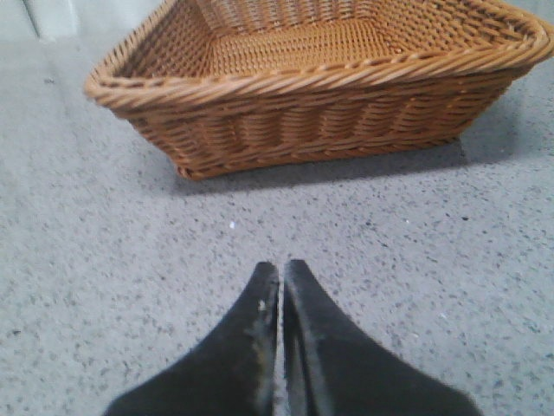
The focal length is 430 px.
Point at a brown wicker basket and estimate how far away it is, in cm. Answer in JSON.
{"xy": [234, 84], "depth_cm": 19.6}
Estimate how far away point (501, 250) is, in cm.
18.6
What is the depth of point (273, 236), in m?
0.209
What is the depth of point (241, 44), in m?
0.450
